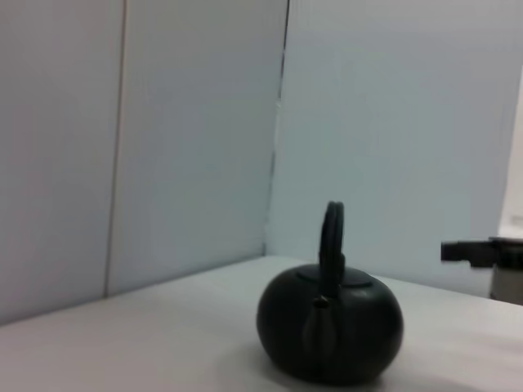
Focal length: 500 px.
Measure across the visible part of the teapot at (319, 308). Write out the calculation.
True size: about 11.5 cm
Edges: (261, 342), (373, 278)
Size in pixels = sqrt((373 - 261)^2 + (342 - 278)^2) = 129 px
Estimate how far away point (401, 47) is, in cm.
84.9
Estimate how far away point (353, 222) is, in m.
0.901
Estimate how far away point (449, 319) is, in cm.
65.7
